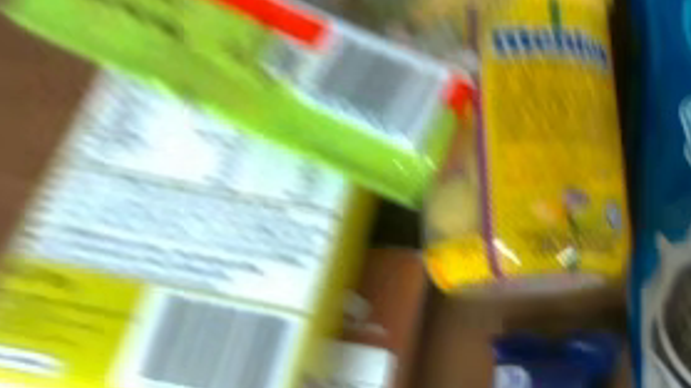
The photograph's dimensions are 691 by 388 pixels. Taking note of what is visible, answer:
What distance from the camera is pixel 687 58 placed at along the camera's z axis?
0.731ft

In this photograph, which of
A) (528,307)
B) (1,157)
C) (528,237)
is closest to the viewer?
(528,237)

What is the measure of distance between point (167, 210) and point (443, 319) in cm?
8.8

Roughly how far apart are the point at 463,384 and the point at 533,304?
0.033 metres

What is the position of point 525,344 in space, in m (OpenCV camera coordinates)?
(0.052, 0.043, 0.226)

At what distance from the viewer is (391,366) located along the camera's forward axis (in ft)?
0.730

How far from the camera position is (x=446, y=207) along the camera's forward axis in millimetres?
208

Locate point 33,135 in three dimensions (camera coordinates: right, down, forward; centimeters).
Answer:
(-9.9, -1.8, 28.6)

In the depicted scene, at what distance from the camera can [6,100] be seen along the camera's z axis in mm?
291

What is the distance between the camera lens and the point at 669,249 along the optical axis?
20.8 cm

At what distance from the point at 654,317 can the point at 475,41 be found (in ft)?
0.287

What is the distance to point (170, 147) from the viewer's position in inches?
8.86

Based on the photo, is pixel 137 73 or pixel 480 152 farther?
pixel 137 73

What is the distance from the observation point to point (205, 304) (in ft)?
0.663

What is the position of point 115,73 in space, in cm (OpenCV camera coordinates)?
(-6.1, -3.2, 23.8)

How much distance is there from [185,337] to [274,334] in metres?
0.021

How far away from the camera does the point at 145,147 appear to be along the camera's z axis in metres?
0.225

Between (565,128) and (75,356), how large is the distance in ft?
0.423

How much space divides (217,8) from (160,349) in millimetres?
94

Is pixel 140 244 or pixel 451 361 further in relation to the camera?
pixel 451 361

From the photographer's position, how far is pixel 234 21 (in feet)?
0.759

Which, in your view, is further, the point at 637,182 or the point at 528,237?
the point at 637,182

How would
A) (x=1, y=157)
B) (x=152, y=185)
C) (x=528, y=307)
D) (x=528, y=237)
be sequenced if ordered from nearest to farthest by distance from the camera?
(x=528, y=237) < (x=152, y=185) < (x=528, y=307) < (x=1, y=157)
